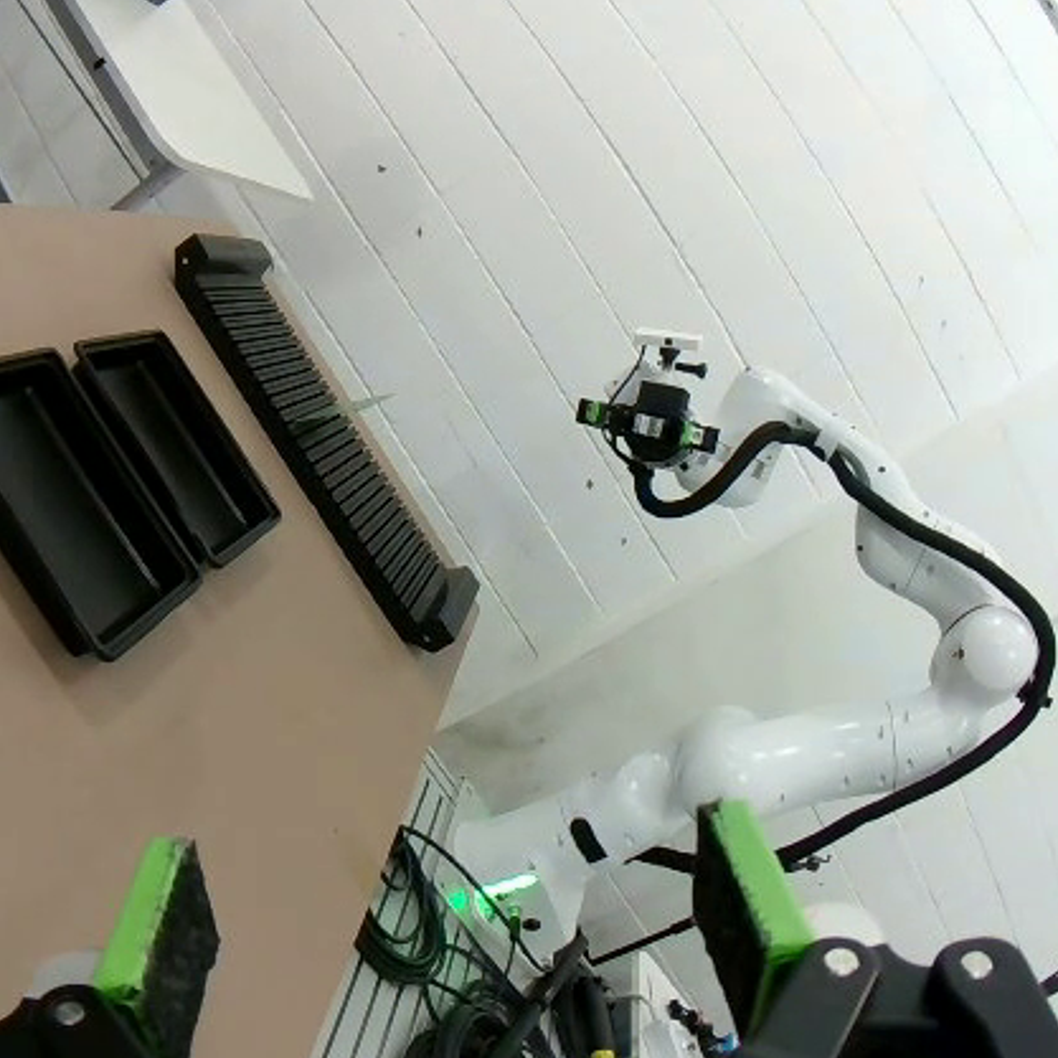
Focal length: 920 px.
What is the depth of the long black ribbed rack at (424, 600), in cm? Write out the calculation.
Actual size: about 47.2 cm
Edges: (199, 236), (455, 638)
Size in the image = sqrt((455 - 199)^2 + (638 - 236)^2) = 477 px
Distance = focal length * actual size / size in the image = 920 * 47.2 / 477 = 91.0 cm
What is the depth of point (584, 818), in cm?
100.2
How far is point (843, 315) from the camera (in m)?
1.827
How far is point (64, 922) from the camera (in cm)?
37.4
